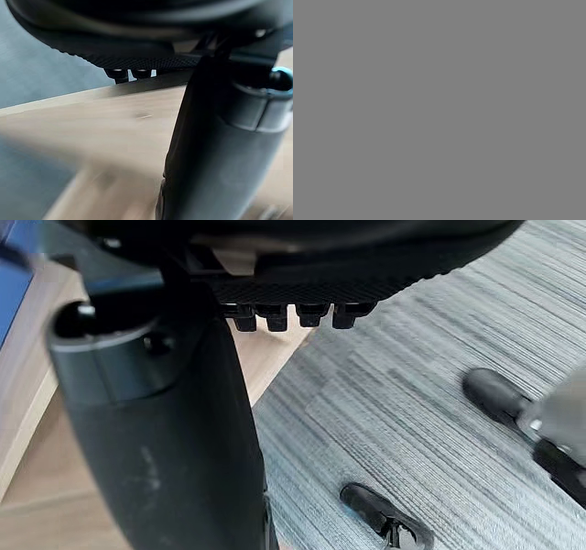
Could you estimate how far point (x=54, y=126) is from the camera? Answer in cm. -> Estimated at 17.0 cm.
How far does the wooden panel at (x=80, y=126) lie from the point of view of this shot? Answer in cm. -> 16.0 cm or so.
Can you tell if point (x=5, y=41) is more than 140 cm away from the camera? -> No.
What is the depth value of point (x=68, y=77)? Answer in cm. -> That's 71.5 cm.
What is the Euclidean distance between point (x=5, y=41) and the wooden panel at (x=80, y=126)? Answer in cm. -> That's roughly 61.5 cm.
